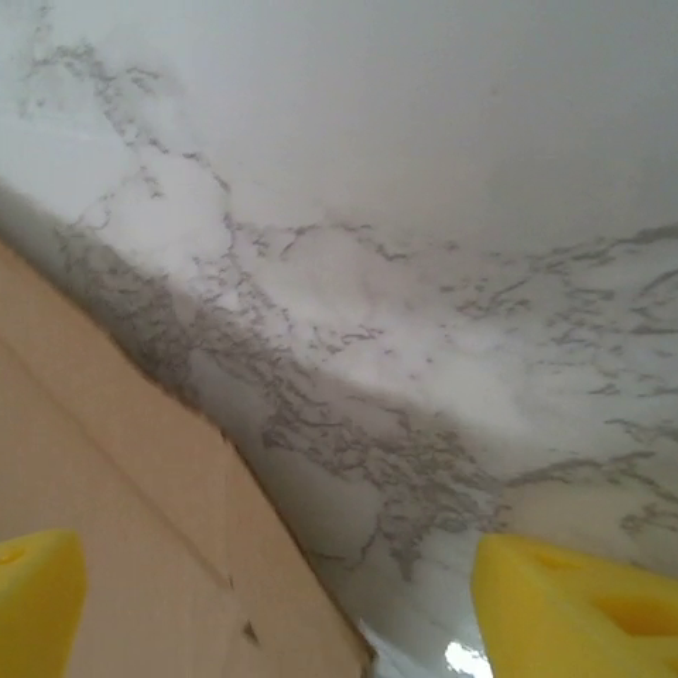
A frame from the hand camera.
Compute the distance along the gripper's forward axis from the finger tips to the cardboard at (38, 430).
12.0cm
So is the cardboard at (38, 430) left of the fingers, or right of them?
Left
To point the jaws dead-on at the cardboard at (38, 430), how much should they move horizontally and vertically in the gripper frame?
Left 9.8cm / down 5.5cm
